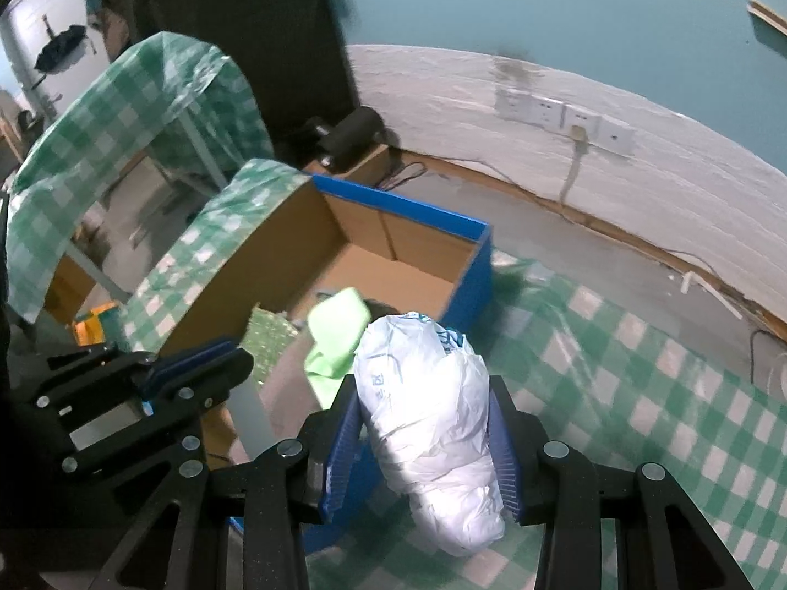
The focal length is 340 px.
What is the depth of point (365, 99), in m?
0.97
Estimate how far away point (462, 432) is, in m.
0.10
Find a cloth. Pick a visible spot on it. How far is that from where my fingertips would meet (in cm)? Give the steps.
Where the fingertips would meet: at (425, 393), depth ≈ 12.9 cm
Cloth: at (337, 322), depth ≈ 25.8 cm
Ahead = object depth - fingertip depth = 25.8 - 12.9 = 12.9 cm
Right of the fingertips ≈ -6.7 cm
Down from the fingertips ≈ -1.9 cm
Straight-line distance = sqrt(ahead^2 + right^2 + down^2) = sqrt(12.9^2 + (-6.7)^2 + (-1.9)^2) = 14.7 cm
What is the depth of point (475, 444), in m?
0.10
